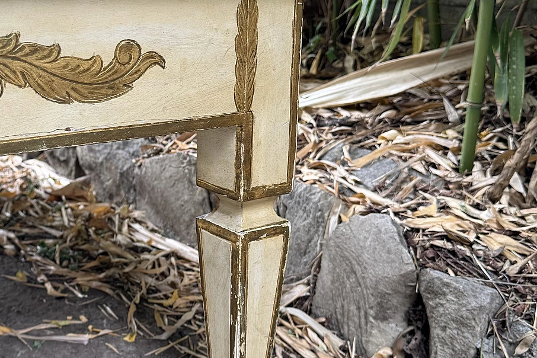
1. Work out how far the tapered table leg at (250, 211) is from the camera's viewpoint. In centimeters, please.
81.3 centimeters
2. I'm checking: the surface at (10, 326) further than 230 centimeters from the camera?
No
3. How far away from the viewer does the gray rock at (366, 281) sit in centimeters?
98.3 centimeters
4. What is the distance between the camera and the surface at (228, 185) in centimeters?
80.3 centimeters
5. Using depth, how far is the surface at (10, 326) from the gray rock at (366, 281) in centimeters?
41.7 centimeters
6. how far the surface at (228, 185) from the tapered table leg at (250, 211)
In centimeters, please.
3.2 centimeters
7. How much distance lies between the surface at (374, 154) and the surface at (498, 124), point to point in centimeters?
14.2 centimeters
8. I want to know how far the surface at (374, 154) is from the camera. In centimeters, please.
108.8 centimeters
